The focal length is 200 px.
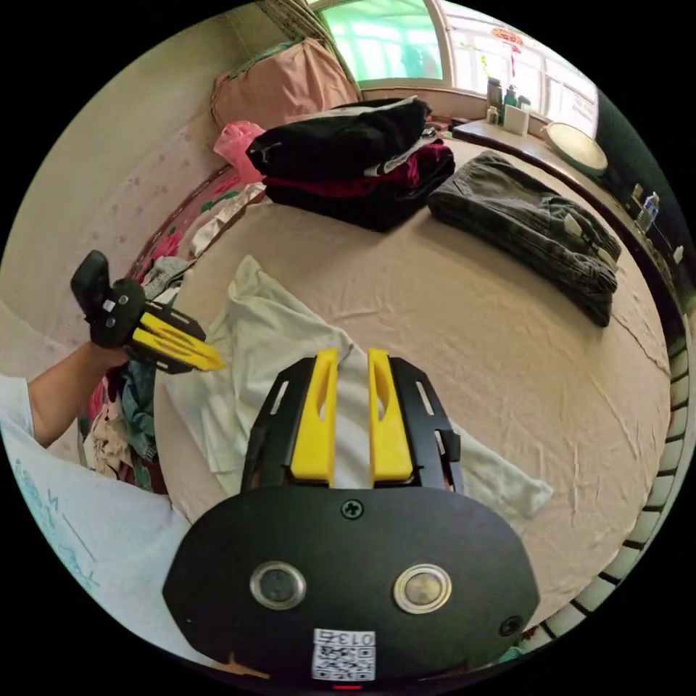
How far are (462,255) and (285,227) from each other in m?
0.325

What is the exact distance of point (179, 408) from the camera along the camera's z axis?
0.269m

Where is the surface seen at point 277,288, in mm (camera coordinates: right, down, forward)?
(-110, -100, 290)

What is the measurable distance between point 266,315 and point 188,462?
28.0cm

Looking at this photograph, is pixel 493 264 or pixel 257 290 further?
pixel 257 290

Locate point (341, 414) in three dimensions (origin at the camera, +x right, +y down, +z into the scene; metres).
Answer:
(-0.008, 0.066, 0.216)

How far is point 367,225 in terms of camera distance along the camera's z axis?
0.289m

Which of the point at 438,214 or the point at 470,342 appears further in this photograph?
the point at 438,214

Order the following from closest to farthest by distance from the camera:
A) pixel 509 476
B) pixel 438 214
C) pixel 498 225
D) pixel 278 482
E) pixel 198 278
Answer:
pixel 278 482
pixel 509 476
pixel 498 225
pixel 438 214
pixel 198 278

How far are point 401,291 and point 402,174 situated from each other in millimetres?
181

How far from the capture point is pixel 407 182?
9.04 inches

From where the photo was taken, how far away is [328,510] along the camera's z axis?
0.044 meters

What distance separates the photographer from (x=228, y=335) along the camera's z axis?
0.292m

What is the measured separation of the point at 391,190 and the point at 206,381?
1.310 ft

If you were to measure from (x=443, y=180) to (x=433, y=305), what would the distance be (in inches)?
10.38

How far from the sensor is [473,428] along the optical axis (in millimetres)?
182

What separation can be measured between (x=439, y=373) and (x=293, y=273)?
0.830 feet

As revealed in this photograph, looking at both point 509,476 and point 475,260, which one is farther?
point 475,260

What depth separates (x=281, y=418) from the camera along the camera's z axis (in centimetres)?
7.6

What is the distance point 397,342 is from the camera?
229 mm

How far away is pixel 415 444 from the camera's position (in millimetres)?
66

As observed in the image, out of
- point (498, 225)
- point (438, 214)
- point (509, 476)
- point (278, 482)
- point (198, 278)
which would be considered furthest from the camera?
point (198, 278)

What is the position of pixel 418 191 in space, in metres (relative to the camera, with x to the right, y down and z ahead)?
(0.111, -0.258, 0.252)
